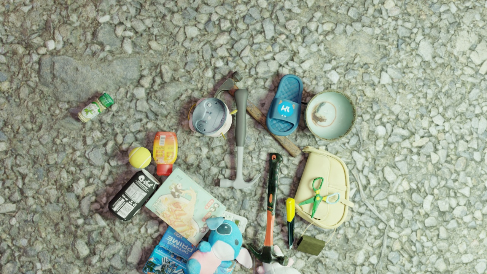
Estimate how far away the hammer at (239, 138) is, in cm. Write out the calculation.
Edges: (246, 89), (230, 187)
Actual span across the line of sight: about 30.8 cm
Span in the image = sqrt((246 - 230)^2 + (187 - 89)^2) = 99 px
Focal length: about 350 px
Depth = focal length * actual span / span in the image = 350 * 30.8 / 99 = 108.9 cm
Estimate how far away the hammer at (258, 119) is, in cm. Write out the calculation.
Edges: (228, 78), (301, 152)
Actual span across the line of sight: about 33.0 cm
Span in the image = sqrt((301 - 228)^2 + (152 - 78)^2) = 104 px
Depth = focal length * actual span / span in the image = 350 * 33.0 / 104 = 111.1 cm
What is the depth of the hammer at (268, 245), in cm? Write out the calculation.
Edges: (274, 152), (281, 265)
Actual span across the line of sight: about 34.5 cm
Span in the image = sqrt((281 - 274)^2 + (265 - 152)^2) = 113 px
Depth = focal length * actual span / span in the image = 350 * 34.5 / 113 = 106.9 cm
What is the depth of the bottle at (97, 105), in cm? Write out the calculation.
Edges: (79, 119), (110, 96)
Actual span across the line of sight: about 11.8 cm
Span in the image = sqrt((110 - 79)^2 + (119 - 96)^2) = 39 px
Depth = focal length * actual span / span in the image = 350 * 11.8 / 39 = 105.9 cm
